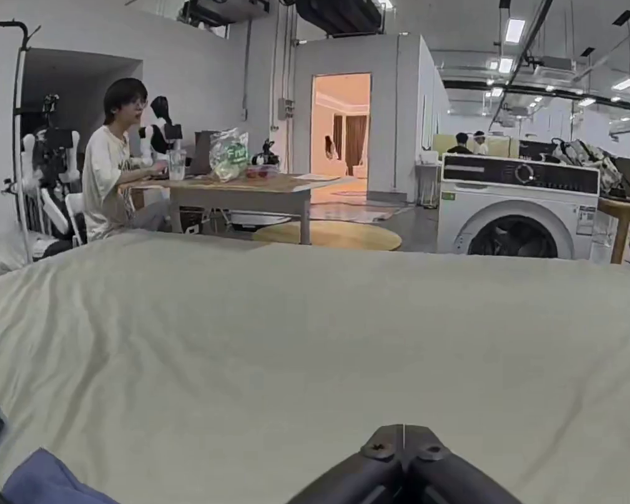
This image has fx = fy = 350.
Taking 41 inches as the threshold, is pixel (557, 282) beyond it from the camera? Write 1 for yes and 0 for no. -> 0
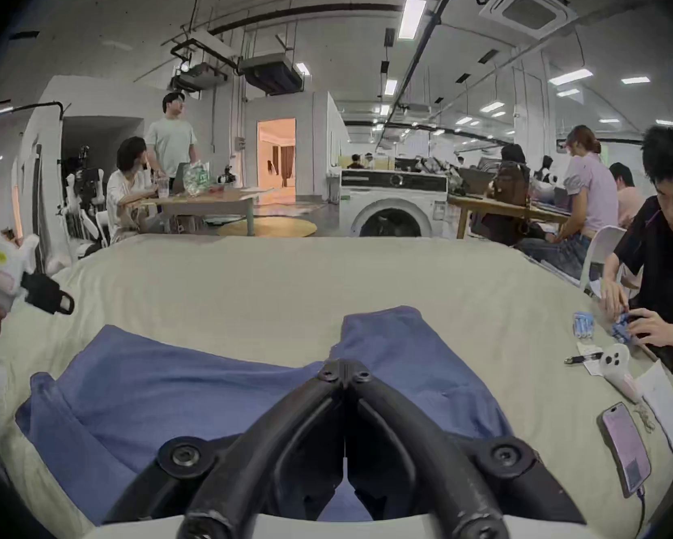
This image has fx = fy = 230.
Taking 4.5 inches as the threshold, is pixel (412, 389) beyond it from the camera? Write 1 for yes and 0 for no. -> 1
